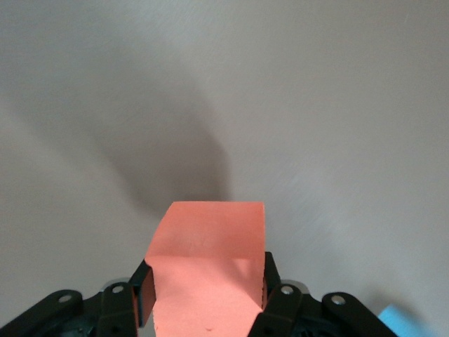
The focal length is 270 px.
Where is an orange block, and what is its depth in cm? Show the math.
Pixel: (205, 255)
Edges: (153, 269), (263, 269)
Size in pixels = 263 - 153 = 110 px
True size ≈ 5.4 cm
Distance = focal length · true size / size in pixels = 270 · 5.4 / 110 = 13.3 cm
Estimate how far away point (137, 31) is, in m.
0.200
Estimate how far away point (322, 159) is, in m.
0.235
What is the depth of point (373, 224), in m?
0.256
